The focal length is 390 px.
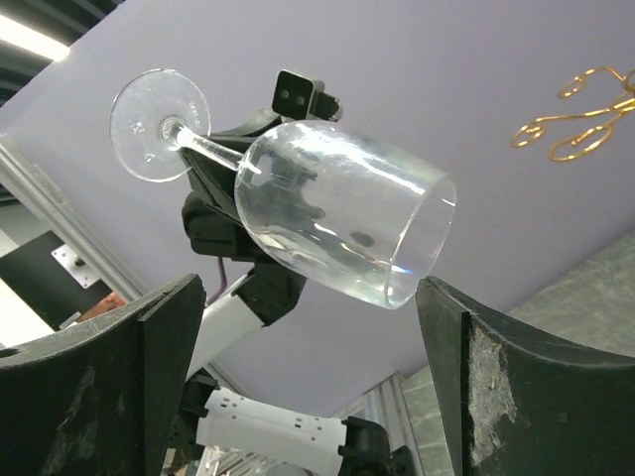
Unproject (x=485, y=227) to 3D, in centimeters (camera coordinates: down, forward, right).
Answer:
(-1.5, 73.9, 30.6)

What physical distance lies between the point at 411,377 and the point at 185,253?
1.720 ft

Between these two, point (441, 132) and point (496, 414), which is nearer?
point (496, 414)

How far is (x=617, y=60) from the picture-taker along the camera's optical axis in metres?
0.665

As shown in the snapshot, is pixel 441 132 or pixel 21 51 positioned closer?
pixel 441 132

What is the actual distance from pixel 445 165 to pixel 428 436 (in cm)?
47.0

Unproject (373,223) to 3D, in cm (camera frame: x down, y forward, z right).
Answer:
(-0.4, 14.1, 1.7)

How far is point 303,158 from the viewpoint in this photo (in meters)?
0.159

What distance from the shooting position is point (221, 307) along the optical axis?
1.435ft

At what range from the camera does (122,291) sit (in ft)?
2.511

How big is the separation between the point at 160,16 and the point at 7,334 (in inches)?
124.98

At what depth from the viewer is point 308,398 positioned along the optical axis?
2.760ft

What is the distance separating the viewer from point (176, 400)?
12.0 cm

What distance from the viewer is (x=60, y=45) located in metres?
2.586

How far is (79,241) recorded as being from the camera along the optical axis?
74.7 centimetres

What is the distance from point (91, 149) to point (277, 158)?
0.722m

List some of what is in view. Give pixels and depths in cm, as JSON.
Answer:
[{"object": "bowl", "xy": [337, 213], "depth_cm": 14.8}]

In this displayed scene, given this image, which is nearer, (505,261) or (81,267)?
(505,261)
